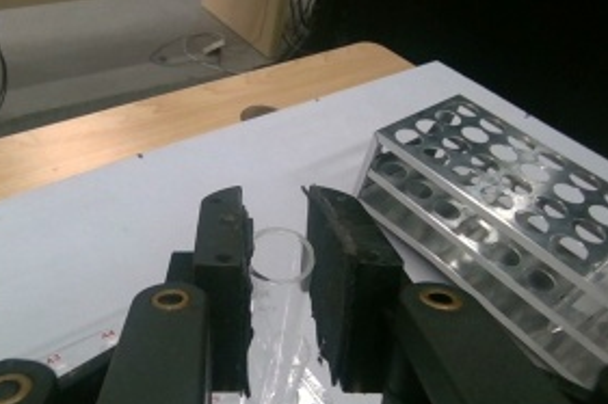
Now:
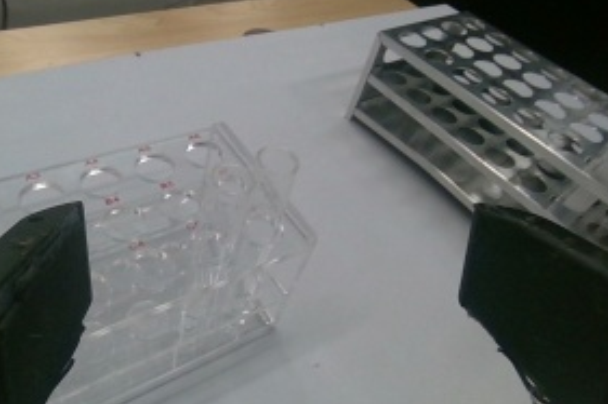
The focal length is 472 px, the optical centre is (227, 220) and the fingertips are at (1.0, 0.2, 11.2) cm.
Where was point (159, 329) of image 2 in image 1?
out of view
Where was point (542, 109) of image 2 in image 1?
[541, 207]
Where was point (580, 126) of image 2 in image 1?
[582, 228]
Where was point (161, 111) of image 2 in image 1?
[167, 220]
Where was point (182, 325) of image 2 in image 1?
out of view
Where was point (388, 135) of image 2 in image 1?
[391, 226]
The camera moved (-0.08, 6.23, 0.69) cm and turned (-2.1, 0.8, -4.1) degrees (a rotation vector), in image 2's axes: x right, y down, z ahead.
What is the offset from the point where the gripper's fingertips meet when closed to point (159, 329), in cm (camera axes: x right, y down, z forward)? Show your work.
Match in image 1: out of view, so can't triangulate
Depth by eye ≈ 19.1 cm
Right of the camera = (x - centre x) * depth / focal length = (159 - 227) * 19.1 / 472 = -2.8 cm
Down from the camera = (y - centre y) * depth / focal length = (329 - 220) * 19.1 / 472 = 4.4 cm
Offset = (right, down, depth) - fingertips = (-2.8, 4.4, 19.1) - (1.0, 0.2, 11.2) = (-3.8, 4.2, 7.9) cm
Between the fingers? no
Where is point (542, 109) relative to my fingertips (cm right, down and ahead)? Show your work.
Match in image 1: (541, 207)
Lens distortion: small
Without the rotation = (541, 207) rotated by (2.1, -0.8, 4.1) degrees = (533, 212)
Shift in y = 212 - 109 = 103 px
Pixels from centre = 212 - 220 = -8 px
Depth = (focal length * move down - pixels from centre * move ahead) / shift = (472 * 6.23 - (-8) * 0.69) / 103 = (2940.56 - (-5.52)) / 103 = 2946.08 / 103 = 28.6 cm
Right of the camera ≈ 19.3 cm
Down from the camera ≈ -6.9 cm
Offset = (right, down, depth) - fingertips = (19.3, -6.9, 28.6) - (1.0, 0.2, 11.2) = (18.3, -7.1, 17.4) cm
Between the fingers? no
